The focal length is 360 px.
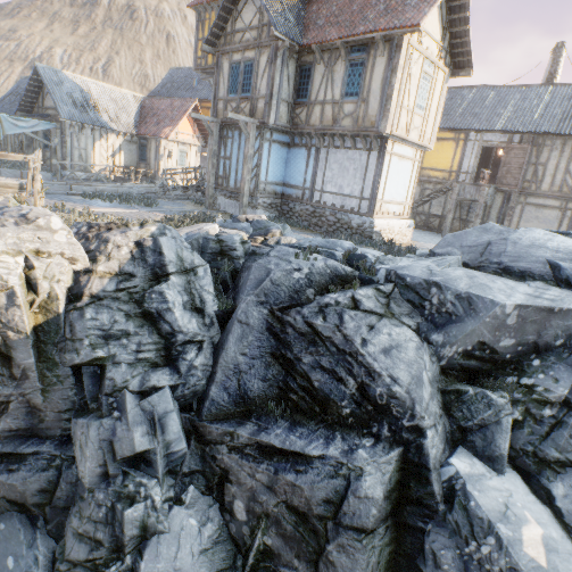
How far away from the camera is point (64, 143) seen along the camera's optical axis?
73.9 ft

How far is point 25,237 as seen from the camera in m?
7.64

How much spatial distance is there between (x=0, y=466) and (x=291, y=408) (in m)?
6.22

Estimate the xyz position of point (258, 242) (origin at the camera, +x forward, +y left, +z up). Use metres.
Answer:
(11.00, 0.82, 1.33)

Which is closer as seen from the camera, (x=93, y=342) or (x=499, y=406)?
(x=93, y=342)

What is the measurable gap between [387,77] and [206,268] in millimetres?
8849

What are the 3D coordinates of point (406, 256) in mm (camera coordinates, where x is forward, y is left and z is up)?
(11558, -3875, 971)

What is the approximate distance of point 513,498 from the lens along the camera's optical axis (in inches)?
317

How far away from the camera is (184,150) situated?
27.5m

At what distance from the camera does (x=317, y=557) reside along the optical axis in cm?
746

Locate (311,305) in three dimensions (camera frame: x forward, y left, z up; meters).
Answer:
(8.64, -0.60, -0.44)

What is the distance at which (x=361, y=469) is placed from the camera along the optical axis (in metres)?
7.37

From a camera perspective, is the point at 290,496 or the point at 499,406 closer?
the point at 290,496

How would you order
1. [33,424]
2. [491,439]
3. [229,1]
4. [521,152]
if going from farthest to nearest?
1. [521,152]
2. [229,1]
3. [491,439]
4. [33,424]

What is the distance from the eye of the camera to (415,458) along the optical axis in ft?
25.6

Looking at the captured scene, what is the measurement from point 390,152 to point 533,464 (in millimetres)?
10456

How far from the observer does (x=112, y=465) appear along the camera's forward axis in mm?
7587

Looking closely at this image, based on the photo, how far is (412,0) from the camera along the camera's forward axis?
38.2 ft

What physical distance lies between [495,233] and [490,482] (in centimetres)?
713

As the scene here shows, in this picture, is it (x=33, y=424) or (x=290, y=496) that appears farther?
(x=33, y=424)

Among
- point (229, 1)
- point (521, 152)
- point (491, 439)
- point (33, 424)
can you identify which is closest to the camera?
point (33, 424)

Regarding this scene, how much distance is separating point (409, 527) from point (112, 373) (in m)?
7.01

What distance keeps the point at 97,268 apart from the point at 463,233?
10.6 m
